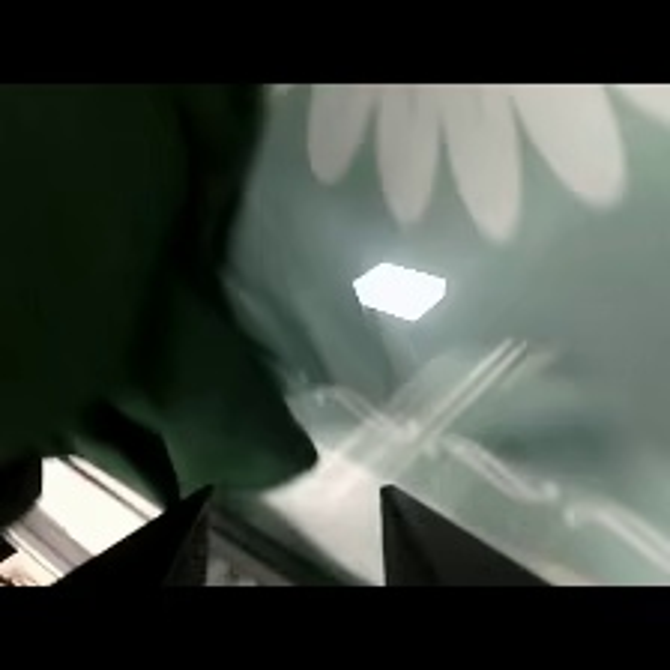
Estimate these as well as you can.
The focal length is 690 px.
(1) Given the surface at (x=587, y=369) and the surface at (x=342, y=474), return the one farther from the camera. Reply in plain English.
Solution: The surface at (x=342, y=474).
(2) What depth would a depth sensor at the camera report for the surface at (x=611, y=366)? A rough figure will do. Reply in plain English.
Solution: Close to 130 mm.
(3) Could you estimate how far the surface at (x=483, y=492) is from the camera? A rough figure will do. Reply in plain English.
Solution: I'd estimate 173 mm.
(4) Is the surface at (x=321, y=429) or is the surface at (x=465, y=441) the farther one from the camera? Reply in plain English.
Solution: That would be the surface at (x=321, y=429).
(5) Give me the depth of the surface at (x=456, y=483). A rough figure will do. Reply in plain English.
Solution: 178 mm, roughly.
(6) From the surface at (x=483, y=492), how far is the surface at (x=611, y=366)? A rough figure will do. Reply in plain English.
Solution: About 54 mm apart.
